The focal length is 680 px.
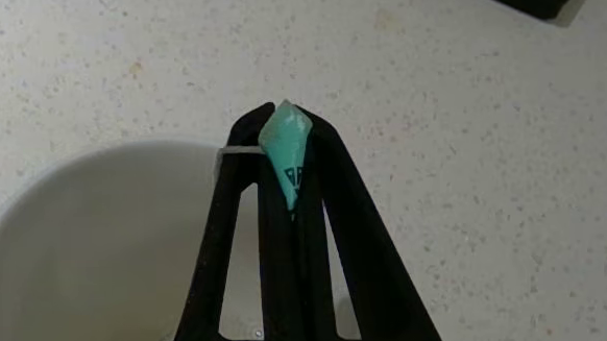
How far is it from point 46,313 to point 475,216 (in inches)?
8.08

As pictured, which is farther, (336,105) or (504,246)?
(336,105)

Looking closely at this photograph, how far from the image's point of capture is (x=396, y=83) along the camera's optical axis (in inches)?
14.64

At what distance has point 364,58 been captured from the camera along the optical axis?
1.251ft

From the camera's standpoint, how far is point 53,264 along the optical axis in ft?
0.560

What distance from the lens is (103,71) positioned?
1.121ft

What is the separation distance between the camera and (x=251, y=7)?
0.396 m

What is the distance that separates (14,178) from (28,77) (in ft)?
0.220

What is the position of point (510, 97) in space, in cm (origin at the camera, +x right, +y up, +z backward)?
(11.0, 3.9, -38.0)

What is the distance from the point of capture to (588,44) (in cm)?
42.4

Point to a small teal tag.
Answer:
(284, 147)

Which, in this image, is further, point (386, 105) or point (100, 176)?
point (386, 105)

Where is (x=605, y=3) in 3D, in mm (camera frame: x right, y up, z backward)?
(191, 107, -457)

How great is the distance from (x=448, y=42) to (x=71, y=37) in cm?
21.3

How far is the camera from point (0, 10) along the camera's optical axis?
1.182 feet

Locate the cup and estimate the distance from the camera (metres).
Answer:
(56, 302), 0.177 metres

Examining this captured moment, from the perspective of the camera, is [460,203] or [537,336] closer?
[537,336]

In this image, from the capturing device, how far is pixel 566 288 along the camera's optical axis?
0.988 ft

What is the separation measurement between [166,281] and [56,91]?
159 mm
